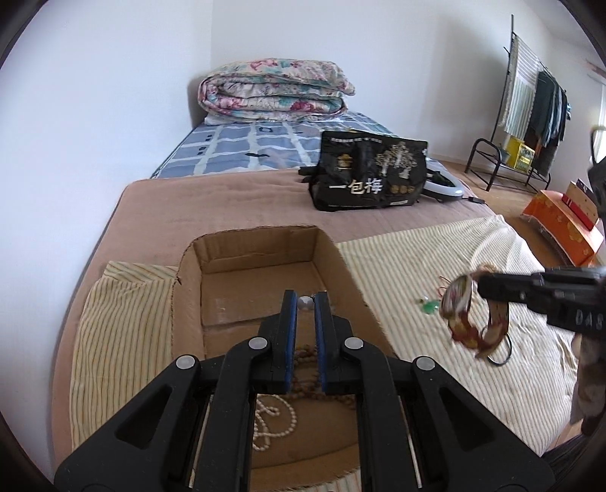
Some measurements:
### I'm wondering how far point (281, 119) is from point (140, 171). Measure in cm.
72.0 centimeters.

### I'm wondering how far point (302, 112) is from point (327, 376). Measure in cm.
114.1 centimeters.

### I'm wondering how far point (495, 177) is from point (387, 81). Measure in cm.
148.4 centimeters.

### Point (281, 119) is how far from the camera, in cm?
100.6 centimeters.

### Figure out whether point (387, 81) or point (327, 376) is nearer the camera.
Point (327, 376).

